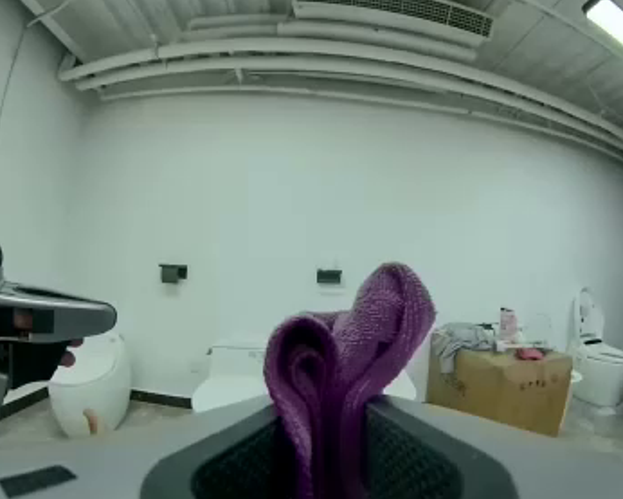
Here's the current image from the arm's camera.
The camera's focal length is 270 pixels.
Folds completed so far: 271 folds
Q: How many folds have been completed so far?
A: So far, 271 folds have been completed.
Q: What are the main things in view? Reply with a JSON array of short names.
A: ["purple cloth", "gripper", "toilets", "cardboard box", "grey cloth", "ceiling pipes", "ceiling vent", "ceiling light", "black wall fixtures"]
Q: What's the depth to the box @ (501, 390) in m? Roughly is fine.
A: 1.0 m
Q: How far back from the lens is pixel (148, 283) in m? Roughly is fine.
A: 1.8 m
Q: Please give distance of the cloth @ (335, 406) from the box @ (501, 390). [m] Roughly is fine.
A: 1.4 m
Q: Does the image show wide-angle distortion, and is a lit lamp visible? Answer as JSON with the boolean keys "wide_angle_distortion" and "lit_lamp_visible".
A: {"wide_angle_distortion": true, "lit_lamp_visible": true}
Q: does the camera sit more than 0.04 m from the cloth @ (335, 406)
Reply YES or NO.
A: YES
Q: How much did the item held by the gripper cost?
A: Can't tell from the photo.
